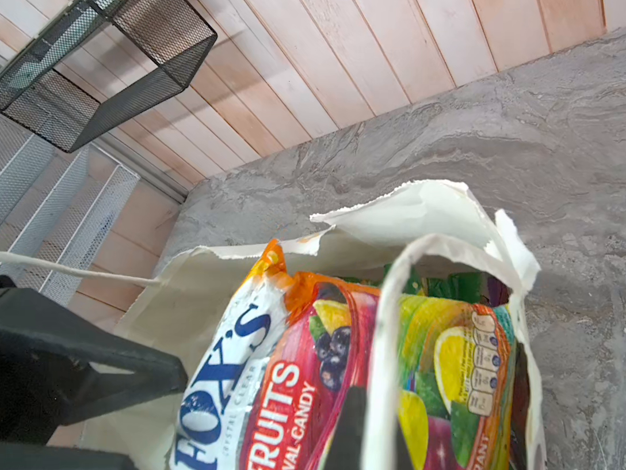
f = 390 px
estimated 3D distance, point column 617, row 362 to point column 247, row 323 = 31 cm.
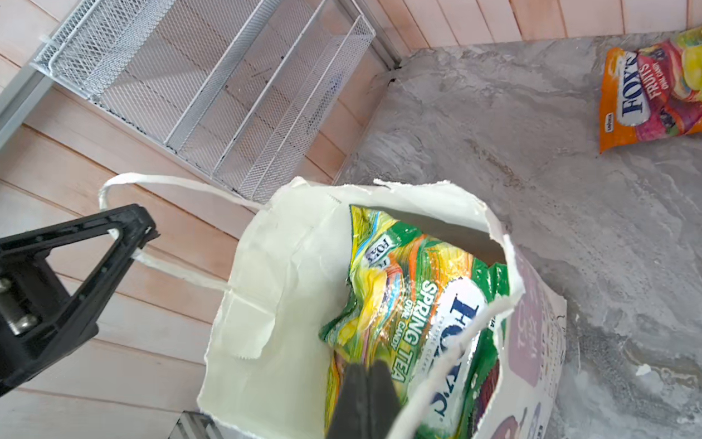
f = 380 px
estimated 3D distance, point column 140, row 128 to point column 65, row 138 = 9 cm.
